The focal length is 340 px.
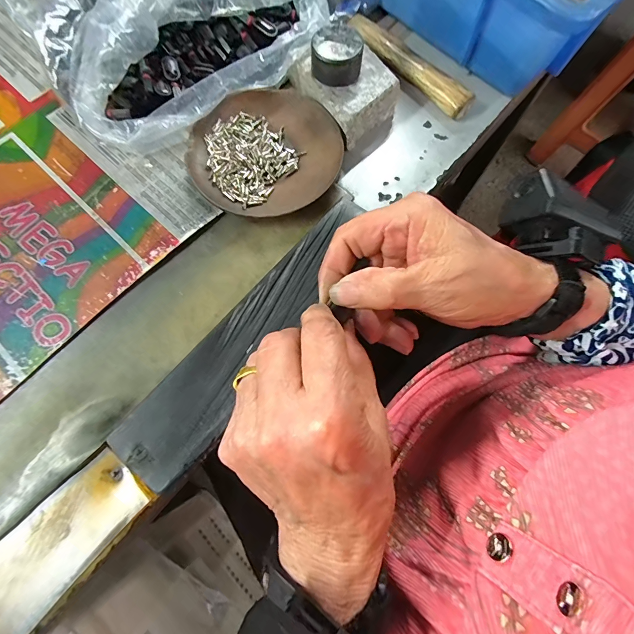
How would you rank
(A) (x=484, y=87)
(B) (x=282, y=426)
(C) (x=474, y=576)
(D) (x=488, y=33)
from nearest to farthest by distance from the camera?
(B) (x=282, y=426) < (C) (x=474, y=576) < (D) (x=488, y=33) < (A) (x=484, y=87)

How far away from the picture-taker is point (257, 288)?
0.757 feet

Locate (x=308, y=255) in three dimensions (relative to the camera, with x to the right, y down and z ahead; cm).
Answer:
(-0.6, -4.3, 23.9)

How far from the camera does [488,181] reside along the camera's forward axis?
41.97 inches

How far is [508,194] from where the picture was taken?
1.043 m

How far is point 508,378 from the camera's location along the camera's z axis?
25.6cm

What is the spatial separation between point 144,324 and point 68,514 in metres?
0.116

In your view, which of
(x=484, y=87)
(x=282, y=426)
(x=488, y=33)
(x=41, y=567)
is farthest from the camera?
(x=484, y=87)

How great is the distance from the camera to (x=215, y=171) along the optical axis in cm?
25.6

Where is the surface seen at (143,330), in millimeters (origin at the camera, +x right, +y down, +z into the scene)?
(-117, 9, 231)

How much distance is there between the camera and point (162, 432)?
203mm

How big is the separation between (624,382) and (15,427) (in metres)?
0.361

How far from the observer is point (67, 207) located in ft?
0.852

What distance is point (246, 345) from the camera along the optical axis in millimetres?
223

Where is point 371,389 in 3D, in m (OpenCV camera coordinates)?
(0.028, 0.036, 0.172)

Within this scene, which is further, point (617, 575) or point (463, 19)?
point (463, 19)

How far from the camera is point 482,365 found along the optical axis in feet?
1.005

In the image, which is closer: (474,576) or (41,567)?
(474,576)

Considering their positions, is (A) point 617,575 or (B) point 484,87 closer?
(A) point 617,575

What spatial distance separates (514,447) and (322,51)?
0.290 metres

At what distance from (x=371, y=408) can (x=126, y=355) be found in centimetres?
16.6

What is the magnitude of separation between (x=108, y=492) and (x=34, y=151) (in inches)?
10.48

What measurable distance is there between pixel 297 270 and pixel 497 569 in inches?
7.67
